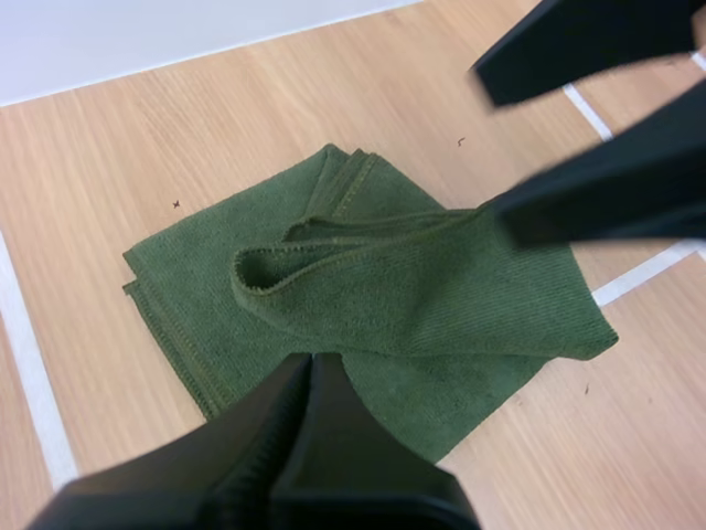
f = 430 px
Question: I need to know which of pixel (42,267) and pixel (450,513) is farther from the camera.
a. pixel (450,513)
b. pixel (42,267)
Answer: b

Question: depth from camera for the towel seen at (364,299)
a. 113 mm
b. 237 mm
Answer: b

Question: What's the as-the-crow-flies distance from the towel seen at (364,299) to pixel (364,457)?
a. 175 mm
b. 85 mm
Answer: a

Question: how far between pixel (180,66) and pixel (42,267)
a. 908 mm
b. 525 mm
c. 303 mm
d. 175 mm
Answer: d

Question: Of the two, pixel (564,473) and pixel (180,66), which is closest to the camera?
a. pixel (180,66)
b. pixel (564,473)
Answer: b

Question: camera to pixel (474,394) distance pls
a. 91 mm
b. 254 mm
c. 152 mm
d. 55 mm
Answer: b

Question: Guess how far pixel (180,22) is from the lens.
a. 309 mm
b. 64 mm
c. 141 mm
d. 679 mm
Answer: a

